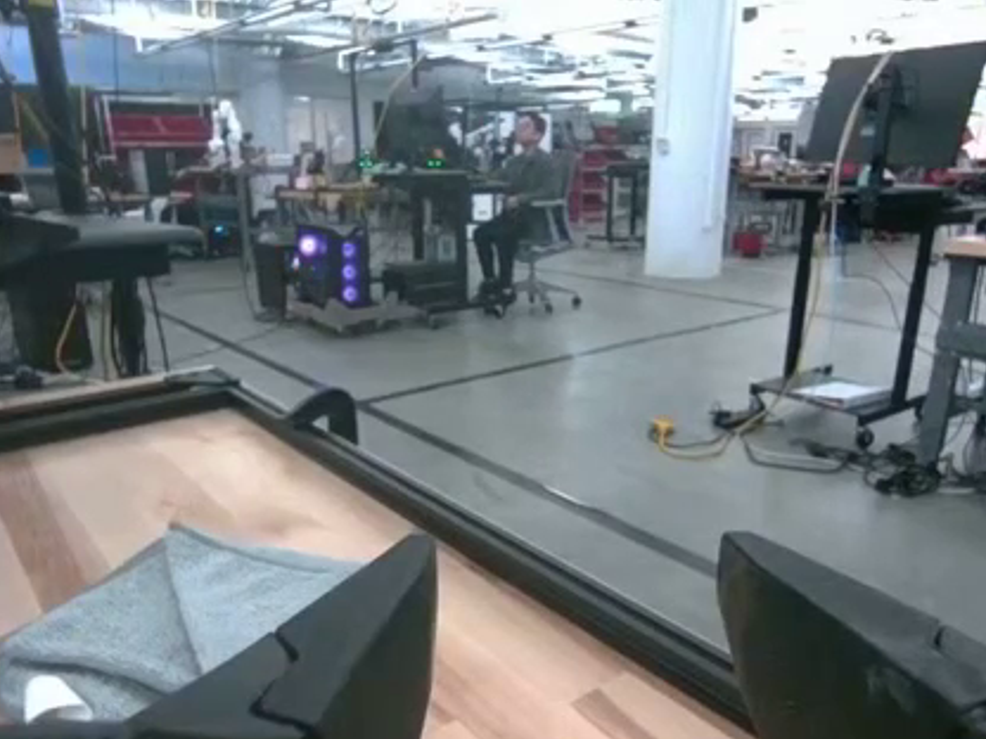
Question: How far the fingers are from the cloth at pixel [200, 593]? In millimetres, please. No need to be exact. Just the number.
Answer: 370

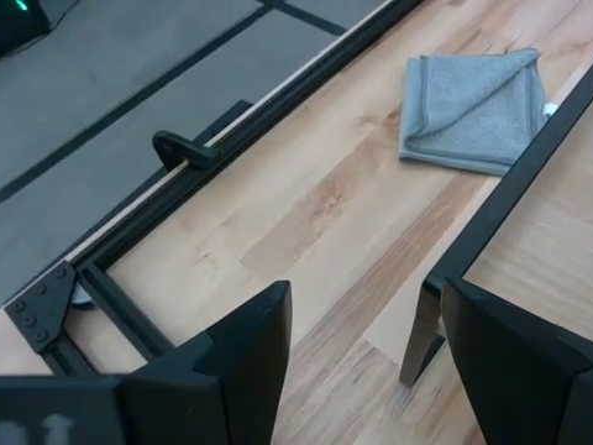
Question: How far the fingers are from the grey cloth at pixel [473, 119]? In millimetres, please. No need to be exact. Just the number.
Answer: 374

